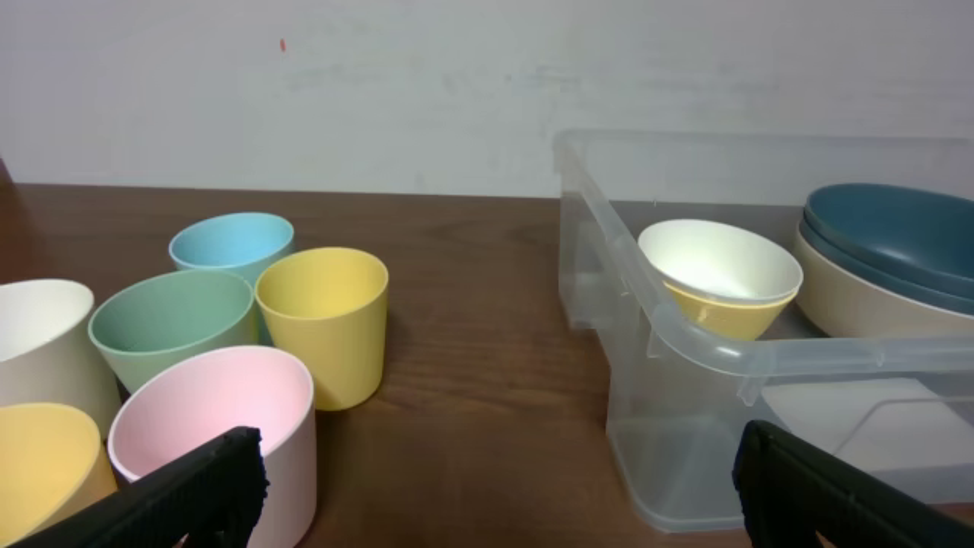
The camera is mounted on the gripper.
If the right side of the image is trimmed away right up to the gripper, is the yellow cup seen at [323, 288] removed?
no
Which way does the yellow cup seen at [323, 288] travel if it's shoved inward, toward the photo's middle, left or right?
right
